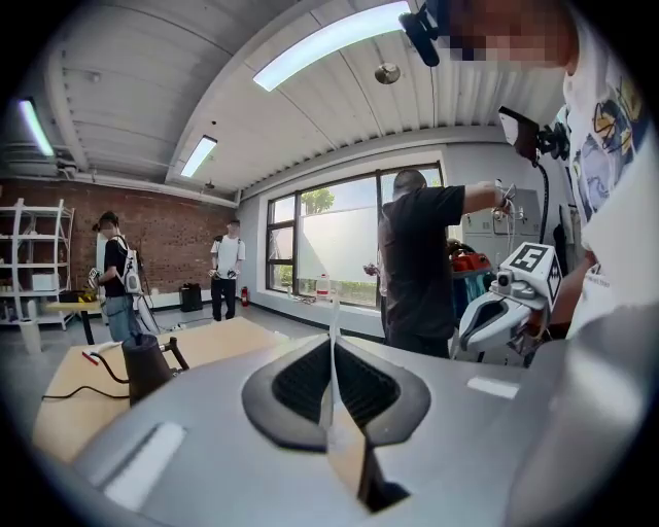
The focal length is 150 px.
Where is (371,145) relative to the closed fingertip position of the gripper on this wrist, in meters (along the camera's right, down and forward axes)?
(0.615, -1.744, 1.779)

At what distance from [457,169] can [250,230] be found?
406.8 centimetres

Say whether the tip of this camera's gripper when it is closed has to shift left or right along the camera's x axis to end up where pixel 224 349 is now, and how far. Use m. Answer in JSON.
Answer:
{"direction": "left", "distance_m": 0.462}

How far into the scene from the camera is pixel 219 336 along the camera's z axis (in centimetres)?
65.9

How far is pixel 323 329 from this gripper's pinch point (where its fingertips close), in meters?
2.604

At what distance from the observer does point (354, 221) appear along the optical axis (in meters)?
2.519

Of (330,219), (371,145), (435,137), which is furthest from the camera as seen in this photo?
(330,219)

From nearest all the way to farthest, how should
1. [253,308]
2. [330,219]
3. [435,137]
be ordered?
[435,137]
[330,219]
[253,308]

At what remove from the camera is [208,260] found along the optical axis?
325.9cm

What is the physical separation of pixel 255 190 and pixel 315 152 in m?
1.777

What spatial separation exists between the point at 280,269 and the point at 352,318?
199.6 centimetres

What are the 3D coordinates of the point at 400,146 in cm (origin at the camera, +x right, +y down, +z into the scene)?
(99.5, -160.5, 174.1)

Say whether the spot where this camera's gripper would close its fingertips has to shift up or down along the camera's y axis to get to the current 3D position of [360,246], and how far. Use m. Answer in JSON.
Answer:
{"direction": "up", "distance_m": 0.313}

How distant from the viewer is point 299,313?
2754mm

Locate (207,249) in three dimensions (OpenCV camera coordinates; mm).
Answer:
(-2937, -315, 3231)

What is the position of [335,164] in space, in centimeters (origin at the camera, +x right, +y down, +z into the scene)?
(11.7, -160.5, 228.1)

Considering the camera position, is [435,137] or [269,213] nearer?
[435,137]

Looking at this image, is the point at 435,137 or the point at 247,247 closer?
the point at 435,137

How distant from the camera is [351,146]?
80.23 inches

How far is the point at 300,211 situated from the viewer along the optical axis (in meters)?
3.102

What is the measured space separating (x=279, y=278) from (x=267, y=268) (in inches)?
16.62

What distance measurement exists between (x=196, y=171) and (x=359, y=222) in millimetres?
3407

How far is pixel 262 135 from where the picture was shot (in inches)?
68.59

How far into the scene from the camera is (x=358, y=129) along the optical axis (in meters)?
1.707

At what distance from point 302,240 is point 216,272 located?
1662 millimetres

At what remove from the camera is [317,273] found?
2.912 metres
